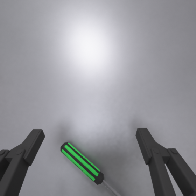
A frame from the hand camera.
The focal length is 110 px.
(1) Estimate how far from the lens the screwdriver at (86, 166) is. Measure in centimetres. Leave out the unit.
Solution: 15.0
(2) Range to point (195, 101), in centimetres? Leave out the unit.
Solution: 16.2
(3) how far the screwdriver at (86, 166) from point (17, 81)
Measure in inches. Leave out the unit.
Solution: 7.6
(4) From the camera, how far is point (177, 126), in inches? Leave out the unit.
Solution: 6.3
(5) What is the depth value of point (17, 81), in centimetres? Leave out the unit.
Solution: 20.5
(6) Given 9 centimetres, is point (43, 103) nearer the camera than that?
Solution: no
